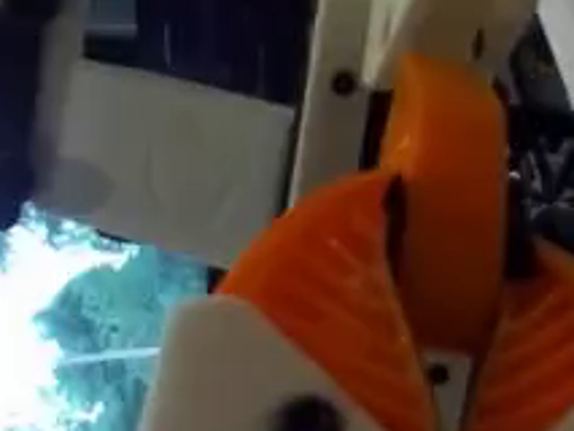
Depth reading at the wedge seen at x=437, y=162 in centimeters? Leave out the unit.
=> 18.5
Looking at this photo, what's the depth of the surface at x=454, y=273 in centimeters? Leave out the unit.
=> 18.1
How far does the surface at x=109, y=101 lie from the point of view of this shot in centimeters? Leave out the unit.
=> 34.6
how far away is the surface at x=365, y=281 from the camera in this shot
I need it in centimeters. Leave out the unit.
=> 17.0
